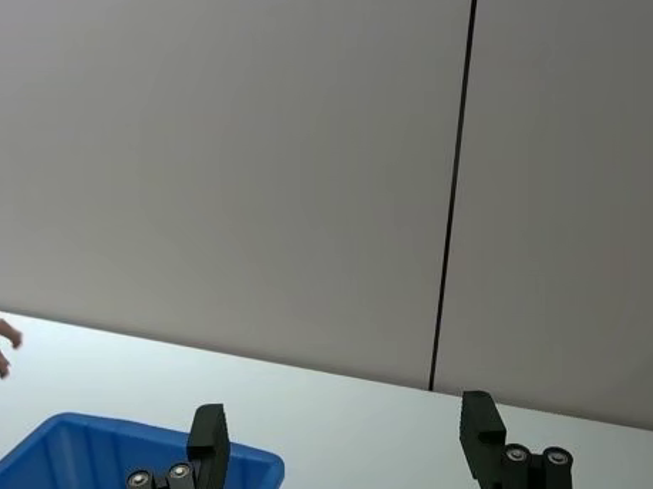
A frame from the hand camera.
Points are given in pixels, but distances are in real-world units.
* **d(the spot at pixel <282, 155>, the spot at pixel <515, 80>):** 21.2 centimetres
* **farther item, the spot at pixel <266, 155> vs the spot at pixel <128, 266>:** The spot at pixel <128, 266>
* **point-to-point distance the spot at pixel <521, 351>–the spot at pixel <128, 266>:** 42.2 centimetres
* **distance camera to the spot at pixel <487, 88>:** 46.2 centimetres
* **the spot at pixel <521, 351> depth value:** 52.7 centimetres
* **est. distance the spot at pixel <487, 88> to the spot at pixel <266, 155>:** 20.5 centimetres
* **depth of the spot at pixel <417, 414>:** 52.1 centimetres
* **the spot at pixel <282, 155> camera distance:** 52.9 centimetres
